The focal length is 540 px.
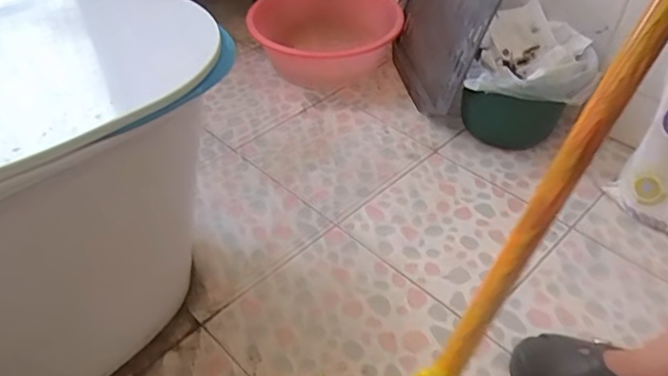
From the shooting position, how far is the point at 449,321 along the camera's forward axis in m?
0.85

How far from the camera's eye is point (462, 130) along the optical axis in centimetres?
121.3

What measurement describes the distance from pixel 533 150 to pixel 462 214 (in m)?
0.26

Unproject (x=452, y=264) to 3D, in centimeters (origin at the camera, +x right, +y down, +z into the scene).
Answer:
(20.4, 13.2, 94.0)

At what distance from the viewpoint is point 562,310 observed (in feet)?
2.87

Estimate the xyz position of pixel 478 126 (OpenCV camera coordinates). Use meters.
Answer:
(0.317, -0.135, 1.201)

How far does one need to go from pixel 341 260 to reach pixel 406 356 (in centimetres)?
21.2

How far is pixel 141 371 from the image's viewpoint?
779mm

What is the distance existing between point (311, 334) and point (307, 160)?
0.42 metres

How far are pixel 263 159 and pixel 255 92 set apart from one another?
0.793ft

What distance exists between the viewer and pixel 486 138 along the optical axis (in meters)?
1.20

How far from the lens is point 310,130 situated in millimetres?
1219

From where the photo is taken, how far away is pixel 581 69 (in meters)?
1.05

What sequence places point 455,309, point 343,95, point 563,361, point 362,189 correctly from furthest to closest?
point 343,95 > point 362,189 > point 455,309 > point 563,361

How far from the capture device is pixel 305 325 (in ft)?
2.81

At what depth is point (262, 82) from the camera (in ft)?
4.41

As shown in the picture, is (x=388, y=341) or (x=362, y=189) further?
(x=362, y=189)

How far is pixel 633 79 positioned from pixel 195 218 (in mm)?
780

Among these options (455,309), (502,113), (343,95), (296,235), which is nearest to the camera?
(455,309)

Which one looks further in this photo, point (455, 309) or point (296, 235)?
point (296, 235)

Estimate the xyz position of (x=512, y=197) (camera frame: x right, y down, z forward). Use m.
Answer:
(0.348, 0.018, 1.071)

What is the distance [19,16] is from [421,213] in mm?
728

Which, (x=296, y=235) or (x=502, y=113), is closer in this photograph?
(x=296, y=235)
